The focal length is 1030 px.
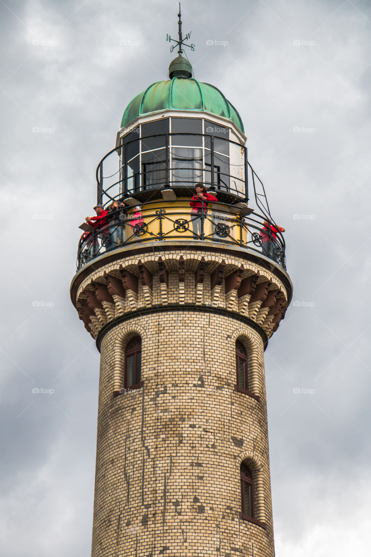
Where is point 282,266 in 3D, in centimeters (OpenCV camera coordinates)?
(360, -45, 3831)

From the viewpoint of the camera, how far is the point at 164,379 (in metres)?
34.5

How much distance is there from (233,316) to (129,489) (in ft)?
24.0

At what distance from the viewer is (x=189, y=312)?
35.7 meters

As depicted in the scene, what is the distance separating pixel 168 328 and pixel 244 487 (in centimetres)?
596

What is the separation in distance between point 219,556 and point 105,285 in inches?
423

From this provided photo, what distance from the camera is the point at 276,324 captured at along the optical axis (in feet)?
128

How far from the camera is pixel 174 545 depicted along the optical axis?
31625mm

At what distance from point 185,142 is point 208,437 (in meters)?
11.4

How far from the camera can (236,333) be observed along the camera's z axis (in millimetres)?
36312

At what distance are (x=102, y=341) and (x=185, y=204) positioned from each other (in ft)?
19.2

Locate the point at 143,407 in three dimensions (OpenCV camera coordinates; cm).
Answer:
(-139, 431, 3425)

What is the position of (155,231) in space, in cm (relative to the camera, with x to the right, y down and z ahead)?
(-107, -166, 3653)

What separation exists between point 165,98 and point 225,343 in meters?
10.3

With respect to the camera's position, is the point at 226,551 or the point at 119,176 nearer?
the point at 226,551

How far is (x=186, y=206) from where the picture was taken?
3728cm

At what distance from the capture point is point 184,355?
3488cm

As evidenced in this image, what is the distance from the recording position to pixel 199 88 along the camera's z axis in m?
40.1

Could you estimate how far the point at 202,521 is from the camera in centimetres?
3206

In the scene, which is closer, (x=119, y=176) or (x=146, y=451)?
(x=146, y=451)

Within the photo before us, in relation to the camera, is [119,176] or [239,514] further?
[119,176]
